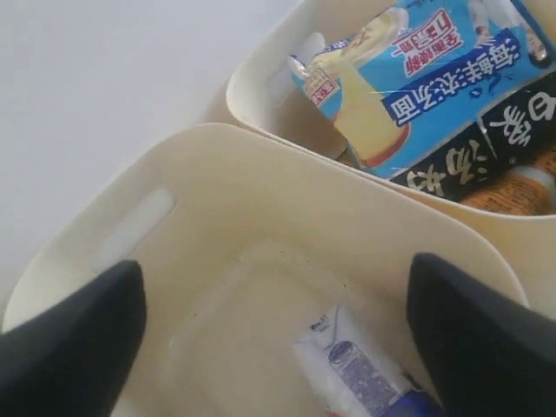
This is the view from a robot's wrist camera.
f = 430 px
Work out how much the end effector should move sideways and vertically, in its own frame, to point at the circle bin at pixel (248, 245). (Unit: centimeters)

left by 2.7 centimeters, then down by 10.5 centimeters

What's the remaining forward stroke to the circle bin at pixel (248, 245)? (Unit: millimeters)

232 millimeters

